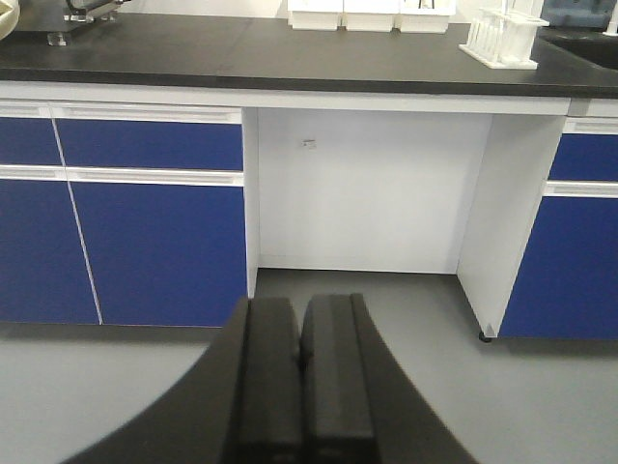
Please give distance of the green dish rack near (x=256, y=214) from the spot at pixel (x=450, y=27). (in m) no green dish rack visible
Guess how far the spot at pixel (x=352, y=20) is from the lens. (in m) 1.38
The spot at pixel (x=87, y=397) and the spot at pixel (x=384, y=262): which is further from the camera? spot at pixel (x=384, y=262)
please estimate depth for the rack
(in m) 1.05
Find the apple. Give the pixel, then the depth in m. no apple in view
